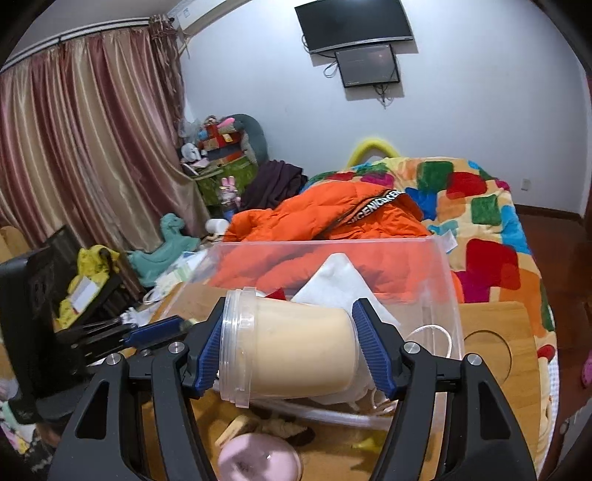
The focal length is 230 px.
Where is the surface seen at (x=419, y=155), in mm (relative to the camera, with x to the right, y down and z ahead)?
(918, -652, 1364)

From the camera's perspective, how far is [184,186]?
1.768m

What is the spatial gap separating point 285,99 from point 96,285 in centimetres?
183.9

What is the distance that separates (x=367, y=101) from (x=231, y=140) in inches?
42.22

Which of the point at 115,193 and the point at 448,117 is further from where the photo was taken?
the point at 115,193

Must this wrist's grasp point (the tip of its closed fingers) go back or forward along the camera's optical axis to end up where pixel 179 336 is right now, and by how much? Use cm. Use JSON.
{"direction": "forward", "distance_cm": 2.0}

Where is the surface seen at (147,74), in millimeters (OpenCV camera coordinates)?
(-1269, -1511, 1283)

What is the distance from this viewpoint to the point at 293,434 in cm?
13.7

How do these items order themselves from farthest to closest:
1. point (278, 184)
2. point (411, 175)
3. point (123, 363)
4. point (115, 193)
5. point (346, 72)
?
1. point (115, 193)
2. point (346, 72)
3. point (278, 184)
4. point (411, 175)
5. point (123, 363)

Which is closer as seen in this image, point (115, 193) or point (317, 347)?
point (317, 347)

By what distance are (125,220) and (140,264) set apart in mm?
372

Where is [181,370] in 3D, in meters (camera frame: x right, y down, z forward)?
(-0.039, 0.044, 0.066)

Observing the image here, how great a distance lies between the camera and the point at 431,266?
0.621 feet

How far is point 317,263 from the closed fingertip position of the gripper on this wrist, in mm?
116

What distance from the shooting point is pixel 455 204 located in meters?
0.552

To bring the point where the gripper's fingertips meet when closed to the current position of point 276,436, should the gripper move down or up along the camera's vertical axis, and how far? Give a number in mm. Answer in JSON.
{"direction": "down", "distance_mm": 114}

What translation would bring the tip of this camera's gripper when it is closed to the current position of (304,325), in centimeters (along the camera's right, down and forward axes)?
(0.5, 0.1, -2.6)

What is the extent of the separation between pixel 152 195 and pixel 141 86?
3.291 ft

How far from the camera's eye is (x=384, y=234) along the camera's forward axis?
0.348 m

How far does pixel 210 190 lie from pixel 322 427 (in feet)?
6.147

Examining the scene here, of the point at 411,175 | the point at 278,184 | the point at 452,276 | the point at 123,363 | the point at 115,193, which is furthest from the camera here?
the point at 115,193

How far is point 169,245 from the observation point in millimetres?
1687

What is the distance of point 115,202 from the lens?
4.428 ft

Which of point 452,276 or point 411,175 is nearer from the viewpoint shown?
point 452,276

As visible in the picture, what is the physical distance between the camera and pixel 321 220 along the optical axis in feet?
1.150

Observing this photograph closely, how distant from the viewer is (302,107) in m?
1.501

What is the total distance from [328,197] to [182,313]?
28.0 cm
